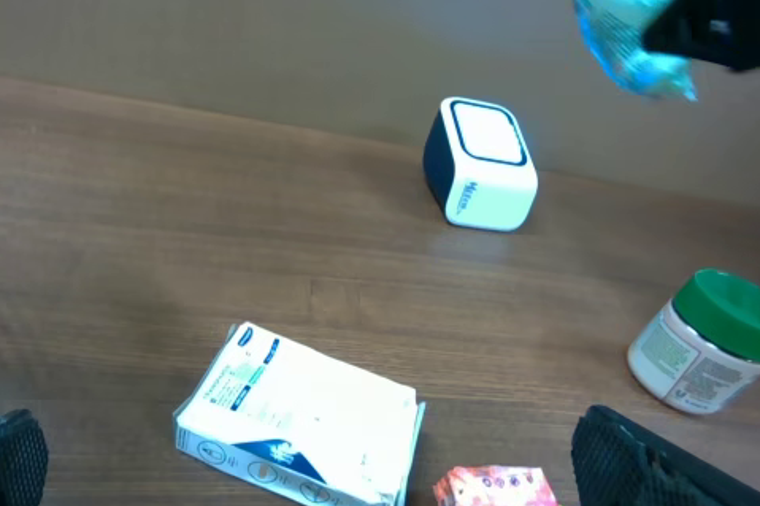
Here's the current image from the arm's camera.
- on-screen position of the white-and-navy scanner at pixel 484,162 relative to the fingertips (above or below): Above
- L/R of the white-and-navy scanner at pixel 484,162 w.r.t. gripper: Right
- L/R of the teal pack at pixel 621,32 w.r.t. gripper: Right
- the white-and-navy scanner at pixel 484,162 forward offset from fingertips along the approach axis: 40.2 centimetres
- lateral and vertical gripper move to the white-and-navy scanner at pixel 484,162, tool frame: 16.1 centimetres right and 6.2 centimetres down
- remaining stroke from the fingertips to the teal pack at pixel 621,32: 28.4 centimetres
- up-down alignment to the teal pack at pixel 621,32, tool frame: 5.7 centimetres up
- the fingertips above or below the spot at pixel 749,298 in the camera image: Below
